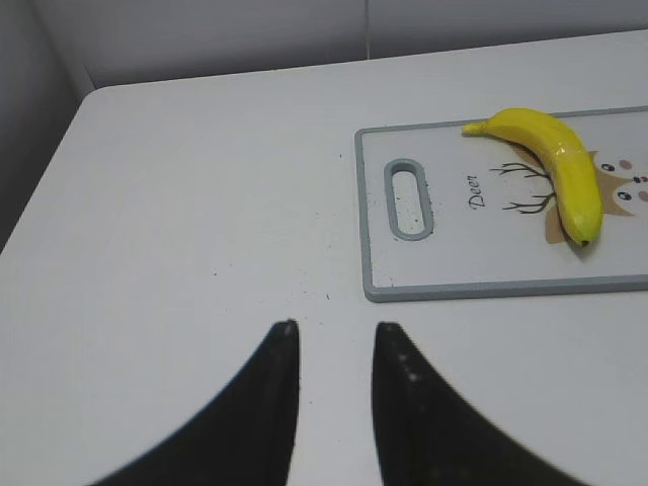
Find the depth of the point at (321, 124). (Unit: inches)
22.5 in

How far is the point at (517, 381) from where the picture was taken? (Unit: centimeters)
34.9 cm

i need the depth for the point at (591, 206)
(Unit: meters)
0.400 m

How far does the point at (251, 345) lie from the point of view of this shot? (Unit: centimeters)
38.8 cm

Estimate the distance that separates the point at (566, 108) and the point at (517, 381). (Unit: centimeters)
32.9 cm

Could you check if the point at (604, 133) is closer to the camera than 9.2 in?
No

